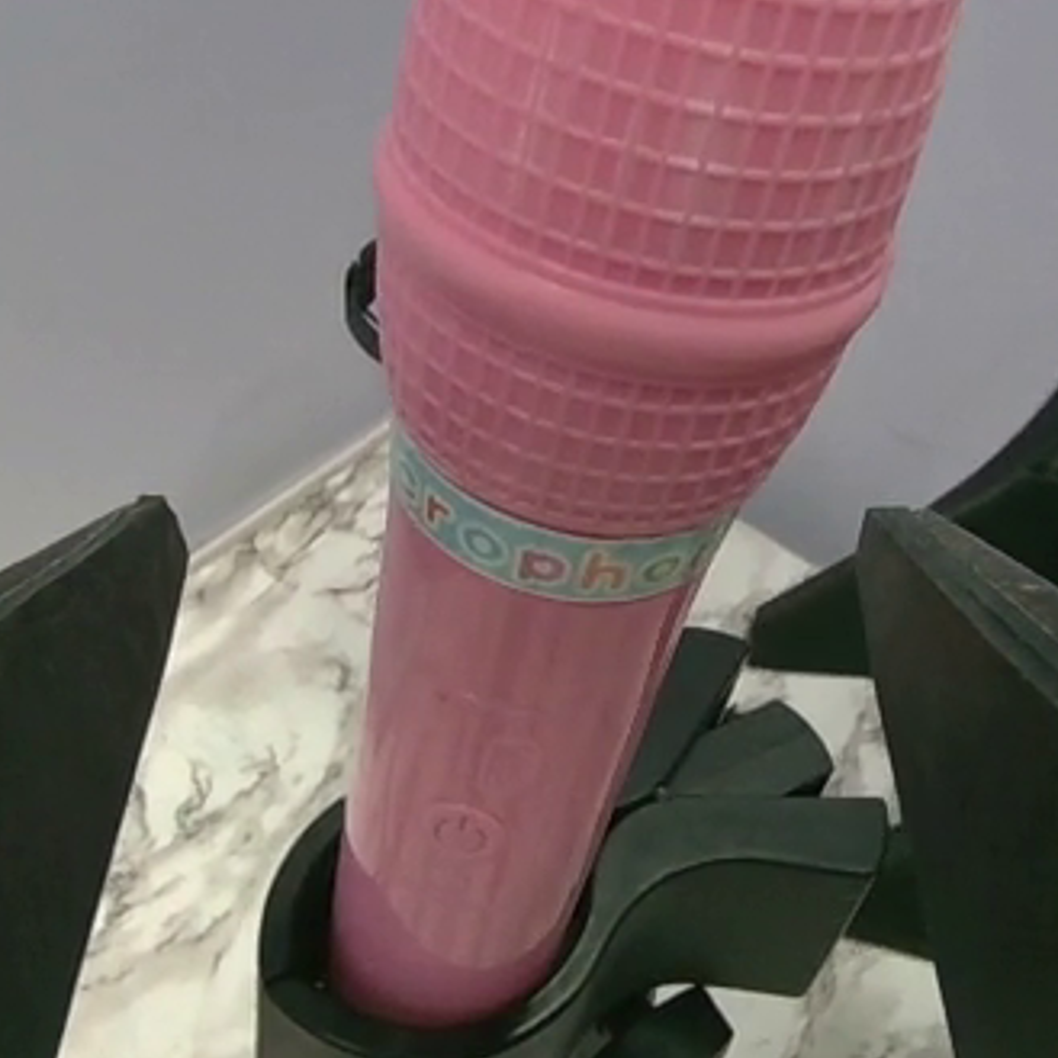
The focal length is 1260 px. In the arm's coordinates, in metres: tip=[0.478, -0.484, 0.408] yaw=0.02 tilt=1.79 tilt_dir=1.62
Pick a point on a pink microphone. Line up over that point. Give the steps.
Pink microphone: pixel (622, 339)
Where the gripper would land: (527, 543)
Error right in the picture ≈ 0.003 m
Error up in the picture ≈ -0.029 m, after correcting for the viewing angle (in raw pixels, the point is above the landing spot)
Picture right, in the arm's axes = (cos(yaw), sin(yaw)) = (cos(0.02), sin(0.02)) = (1.000, 0.020)
Picture up, in the arm's axes = (-sin(yaw), cos(yaw)) = (-0.020, 1.000)
Move = error right * picture right + error up * picture up = 0.003 * (1.000, 0.020) + (-0.029) * (-0.020, 1.000) = (0.004, -0.029) m
Target = tip + move = (0.478, -0.484) + (0.004, -0.029) = (0.482, -0.513) m
Distance to move = sqrt(0.004^2 + (-0.029)^2) = 0.029 m
Already lined up (within 0.02 m)? 0.029 >= 0.02, so no
